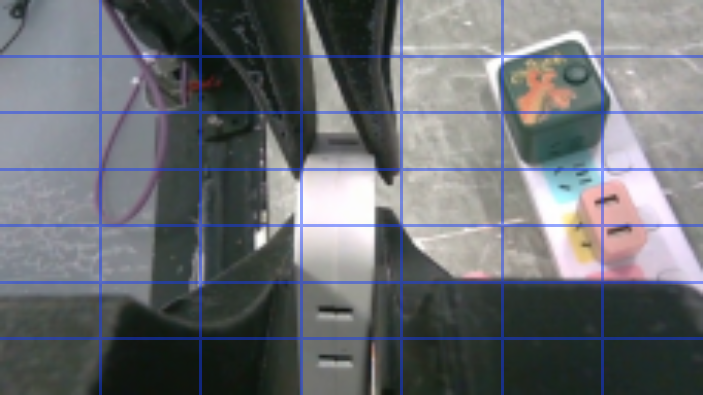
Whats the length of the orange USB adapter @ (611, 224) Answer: The length of the orange USB adapter @ (611, 224) is about 4.4 cm.
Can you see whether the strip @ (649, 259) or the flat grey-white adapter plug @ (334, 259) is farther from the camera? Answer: Looking at the strip @ (649, 259) and the flat grey-white adapter plug @ (334, 259), the one further back is the strip.
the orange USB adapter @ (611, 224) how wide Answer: The physical width of the orange USB adapter @ (611, 224) comes out to 3.1 cm.
